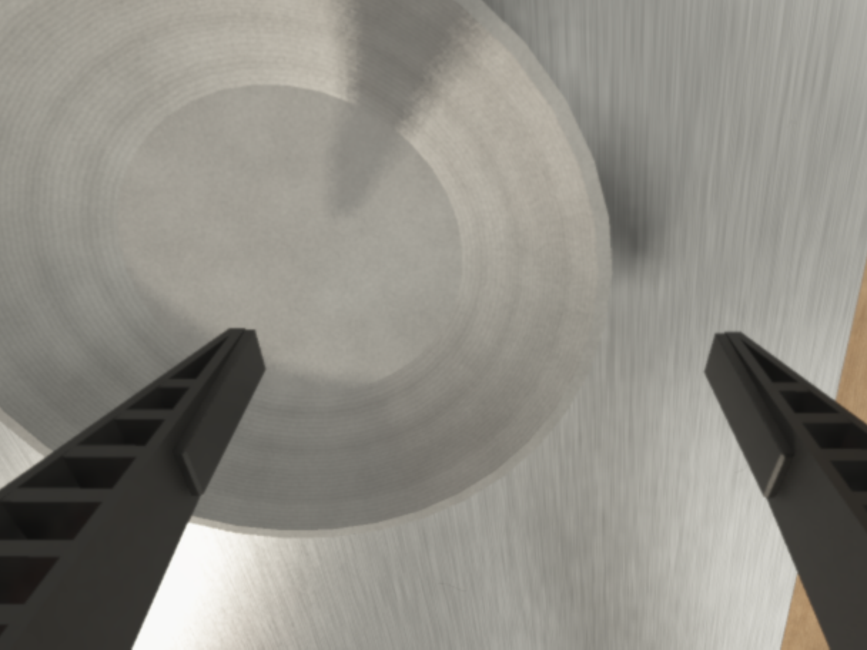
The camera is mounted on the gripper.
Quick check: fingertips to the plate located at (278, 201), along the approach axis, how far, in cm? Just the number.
2.3
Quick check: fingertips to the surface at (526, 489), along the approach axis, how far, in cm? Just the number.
1.8
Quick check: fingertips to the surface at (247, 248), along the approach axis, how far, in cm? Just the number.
2.1
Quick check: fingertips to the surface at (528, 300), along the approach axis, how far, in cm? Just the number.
1.2
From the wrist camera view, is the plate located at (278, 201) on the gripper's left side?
yes
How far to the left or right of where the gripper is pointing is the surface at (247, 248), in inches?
left by 2.3
